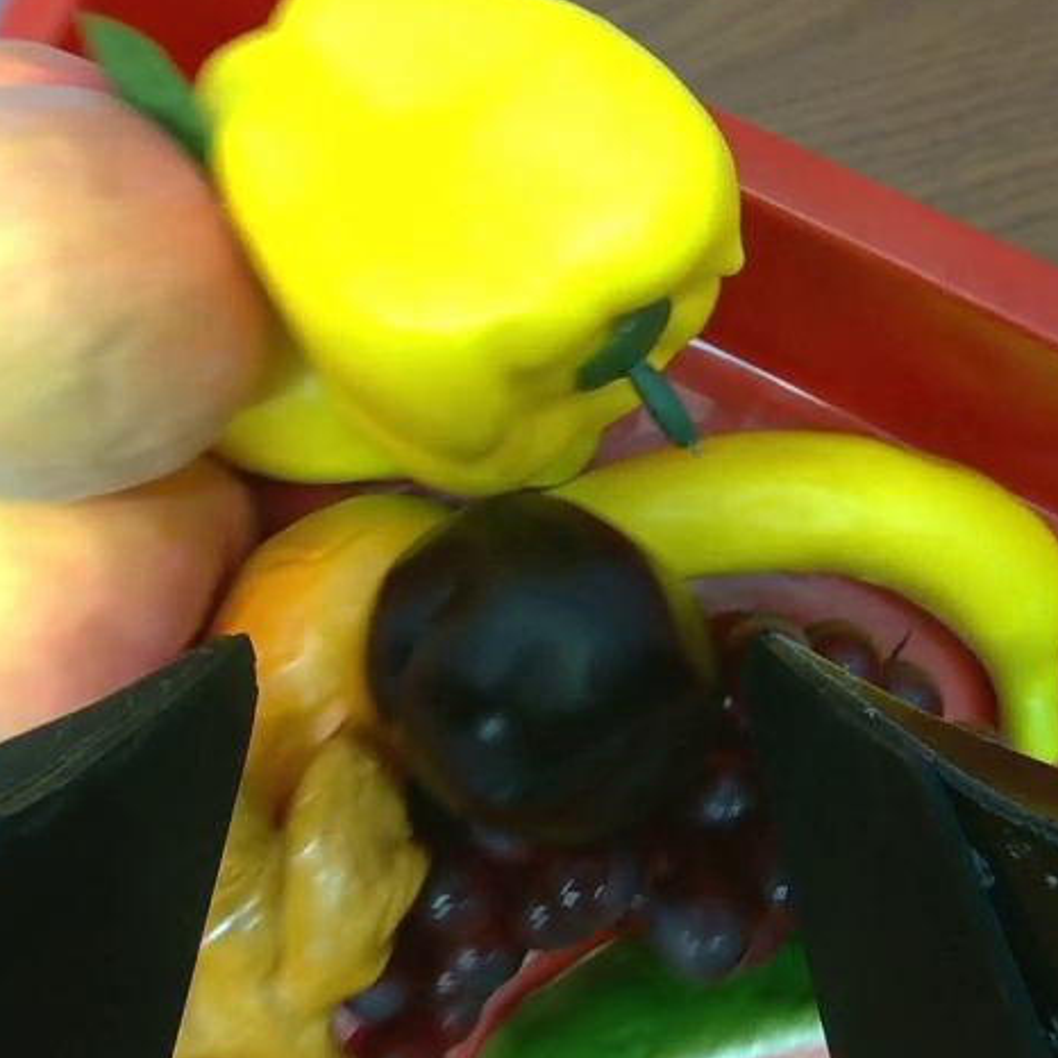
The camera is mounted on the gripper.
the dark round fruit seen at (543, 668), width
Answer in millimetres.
About 62 millimetres.
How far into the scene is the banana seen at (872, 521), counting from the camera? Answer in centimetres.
About 19.8 centimetres.
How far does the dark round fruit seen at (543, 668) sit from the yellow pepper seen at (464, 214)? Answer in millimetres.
About 68 millimetres.
